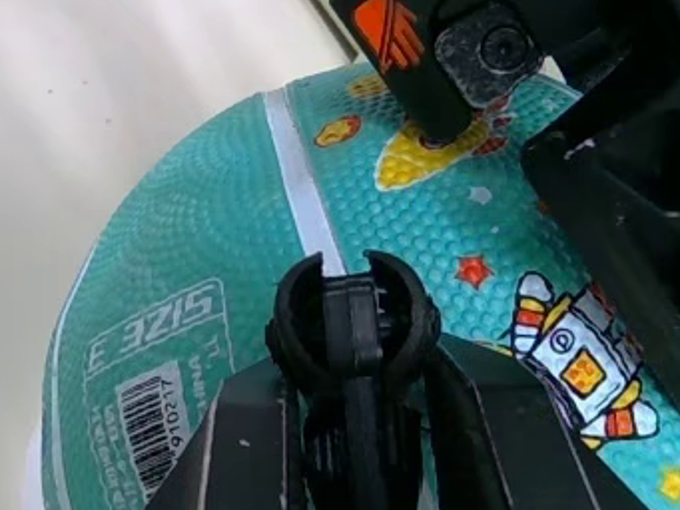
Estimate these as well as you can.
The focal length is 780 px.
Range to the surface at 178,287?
From where the picture was taken, the surface at 178,287 is about 12.5 cm away.
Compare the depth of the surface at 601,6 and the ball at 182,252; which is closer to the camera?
Of the two, the surface at 601,6 and the ball at 182,252, the one nearest the camera is the surface at 601,6.
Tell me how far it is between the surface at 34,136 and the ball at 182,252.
A string stretched from the surface at 34,136 to the ball at 182,252 would measure 15.4 cm.
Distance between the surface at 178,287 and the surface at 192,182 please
Measured in 3D, the distance from the surface at 178,287 to the surface at 192,182 is 2.5 cm.
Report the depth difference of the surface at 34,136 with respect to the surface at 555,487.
The depth of the surface at 34,136 exceeds that of the surface at 555,487 by 19.0 cm.
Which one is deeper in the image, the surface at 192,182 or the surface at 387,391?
Depth comparison of the surface at 387,391 and the surface at 192,182: the farther is the surface at 192,182.
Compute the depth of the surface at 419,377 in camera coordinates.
The surface at 419,377 appears at a camera distance of 9.6 cm.
